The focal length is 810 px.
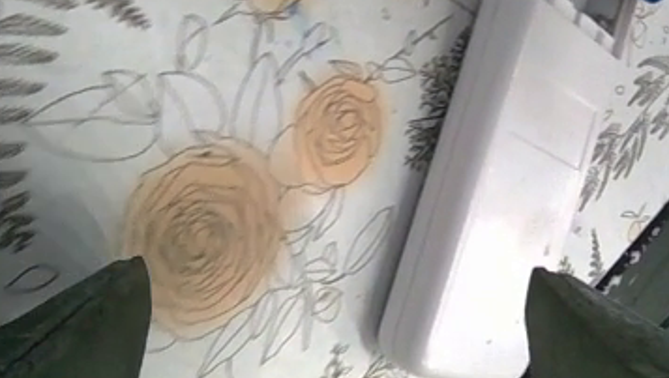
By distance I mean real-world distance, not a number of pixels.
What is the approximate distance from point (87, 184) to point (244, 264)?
0.042m

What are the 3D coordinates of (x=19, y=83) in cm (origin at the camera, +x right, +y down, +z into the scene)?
(-5.3, -1.8, 13.6)

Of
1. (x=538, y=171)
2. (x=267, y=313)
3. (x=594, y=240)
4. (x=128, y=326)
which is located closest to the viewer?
(x=128, y=326)

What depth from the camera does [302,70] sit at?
176 mm

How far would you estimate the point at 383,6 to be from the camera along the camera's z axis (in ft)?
0.618

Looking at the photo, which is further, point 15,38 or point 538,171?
point 538,171

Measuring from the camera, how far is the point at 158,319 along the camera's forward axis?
0.164 meters

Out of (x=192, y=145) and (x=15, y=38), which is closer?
(x=15, y=38)

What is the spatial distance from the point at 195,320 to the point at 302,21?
0.222 ft

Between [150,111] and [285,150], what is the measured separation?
0.035 m

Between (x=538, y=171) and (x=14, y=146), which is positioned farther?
(x=538, y=171)

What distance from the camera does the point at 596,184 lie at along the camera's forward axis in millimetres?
270

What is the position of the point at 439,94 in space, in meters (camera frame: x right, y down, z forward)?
(0.027, -0.024, 0.207)

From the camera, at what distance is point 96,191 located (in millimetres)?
149

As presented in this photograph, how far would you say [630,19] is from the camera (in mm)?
231

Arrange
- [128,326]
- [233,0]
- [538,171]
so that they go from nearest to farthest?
[128,326] → [233,0] → [538,171]

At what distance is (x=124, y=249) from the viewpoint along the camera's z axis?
0.510ft

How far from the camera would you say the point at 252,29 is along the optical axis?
0.540 feet

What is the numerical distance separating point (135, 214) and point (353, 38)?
64 millimetres

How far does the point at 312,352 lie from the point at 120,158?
2.83 inches

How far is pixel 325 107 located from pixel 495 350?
8.4 cm

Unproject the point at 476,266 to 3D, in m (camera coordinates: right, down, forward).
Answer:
(0.036, 0.020, 0.202)

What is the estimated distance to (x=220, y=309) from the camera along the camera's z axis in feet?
0.570
